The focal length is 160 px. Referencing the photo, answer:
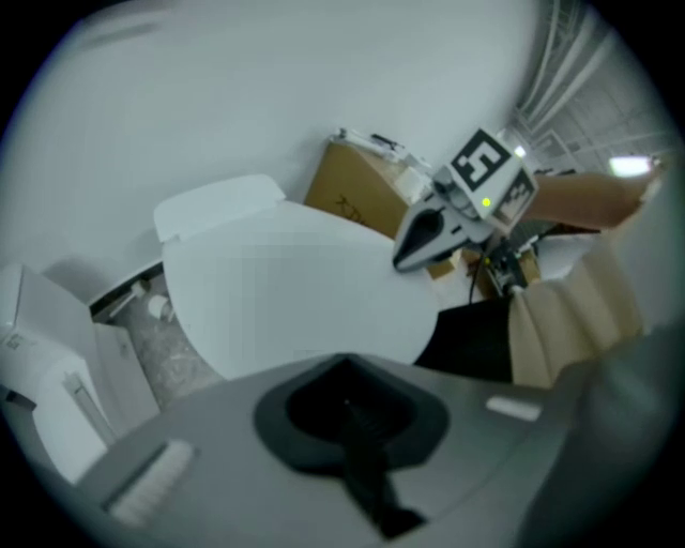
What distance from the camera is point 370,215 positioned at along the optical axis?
695 mm

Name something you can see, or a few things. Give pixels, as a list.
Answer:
- lid (288, 288)

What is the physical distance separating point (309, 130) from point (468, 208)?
0.72m

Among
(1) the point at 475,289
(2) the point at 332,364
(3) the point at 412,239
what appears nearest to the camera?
(2) the point at 332,364

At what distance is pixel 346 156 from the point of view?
2.074ft

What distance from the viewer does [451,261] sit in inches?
22.32

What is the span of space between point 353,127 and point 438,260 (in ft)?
2.80

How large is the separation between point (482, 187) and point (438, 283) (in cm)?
188.2

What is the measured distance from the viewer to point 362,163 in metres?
0.60

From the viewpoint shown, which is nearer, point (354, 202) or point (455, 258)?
point (455, 258)

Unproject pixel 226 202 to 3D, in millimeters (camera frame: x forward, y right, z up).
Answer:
(379, -337, 212)

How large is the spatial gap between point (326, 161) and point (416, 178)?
17.52 inches

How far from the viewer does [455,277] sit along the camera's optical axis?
6.686 feet

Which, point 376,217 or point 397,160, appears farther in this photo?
point 397,160

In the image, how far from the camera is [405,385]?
0.06m

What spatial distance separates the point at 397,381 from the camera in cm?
6.5

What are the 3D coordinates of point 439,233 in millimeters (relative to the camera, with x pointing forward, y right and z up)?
(174, 115, 51)

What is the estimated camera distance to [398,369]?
0.260 feet
